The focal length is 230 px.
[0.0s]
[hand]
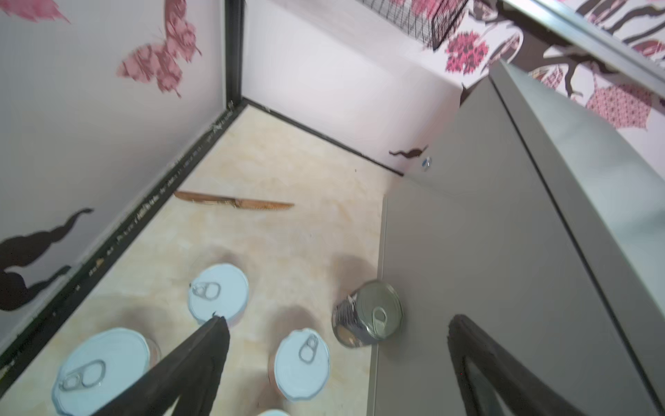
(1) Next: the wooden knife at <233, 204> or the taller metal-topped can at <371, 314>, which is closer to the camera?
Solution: taller metal-topped can
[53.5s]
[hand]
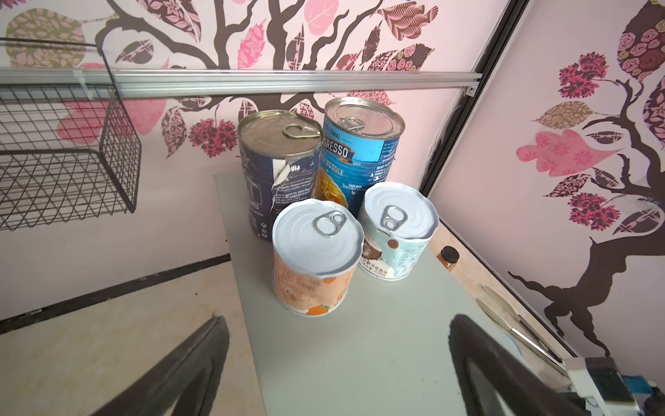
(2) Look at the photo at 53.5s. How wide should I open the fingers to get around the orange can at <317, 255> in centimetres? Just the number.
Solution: 6.5
